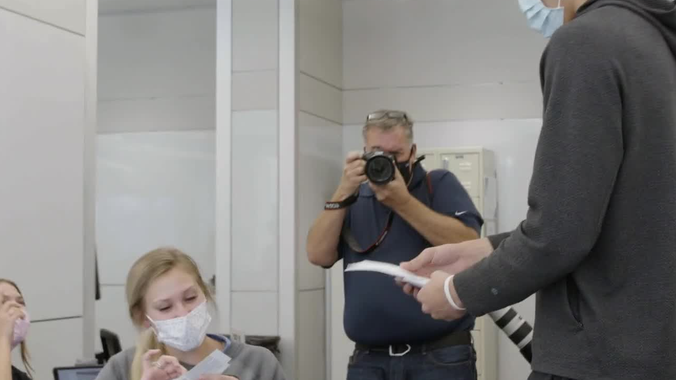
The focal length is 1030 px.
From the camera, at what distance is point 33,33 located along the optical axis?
14.3 ft

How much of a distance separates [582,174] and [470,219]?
206cm

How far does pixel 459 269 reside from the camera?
1681 millimetres

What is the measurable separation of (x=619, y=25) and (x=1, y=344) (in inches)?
93.8

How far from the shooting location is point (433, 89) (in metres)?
8.02

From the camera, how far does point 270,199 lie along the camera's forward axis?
728cm

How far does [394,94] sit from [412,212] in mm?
4927

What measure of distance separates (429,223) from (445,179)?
0.91 feet

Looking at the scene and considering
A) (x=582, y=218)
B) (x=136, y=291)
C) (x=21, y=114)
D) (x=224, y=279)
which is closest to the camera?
(x=582, y=218)

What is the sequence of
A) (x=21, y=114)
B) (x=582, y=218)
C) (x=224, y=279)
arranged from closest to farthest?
(x=582, y=218) → (x=21, y=114) → (x=224, y=279)

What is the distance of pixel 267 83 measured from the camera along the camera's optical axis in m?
7.29

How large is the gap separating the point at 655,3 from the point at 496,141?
20.9 feet

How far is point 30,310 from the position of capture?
14.0 ft

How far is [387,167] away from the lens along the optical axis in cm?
330

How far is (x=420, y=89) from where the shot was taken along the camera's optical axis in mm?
8064

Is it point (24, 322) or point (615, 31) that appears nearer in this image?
point (615, 31)

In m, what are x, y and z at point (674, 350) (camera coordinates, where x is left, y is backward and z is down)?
(-0.45, -1.38, 0.22)

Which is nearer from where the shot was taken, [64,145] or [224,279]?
[64,145]

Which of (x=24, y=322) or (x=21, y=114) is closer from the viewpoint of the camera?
(x=24, y=322)

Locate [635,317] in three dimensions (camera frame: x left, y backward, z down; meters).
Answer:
(-0.40, -1.38, 0.17)

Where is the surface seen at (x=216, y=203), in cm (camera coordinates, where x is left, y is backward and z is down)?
(87, -738, 9)

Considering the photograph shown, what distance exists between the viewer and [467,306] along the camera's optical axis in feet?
4.85

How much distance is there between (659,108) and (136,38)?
297 inches
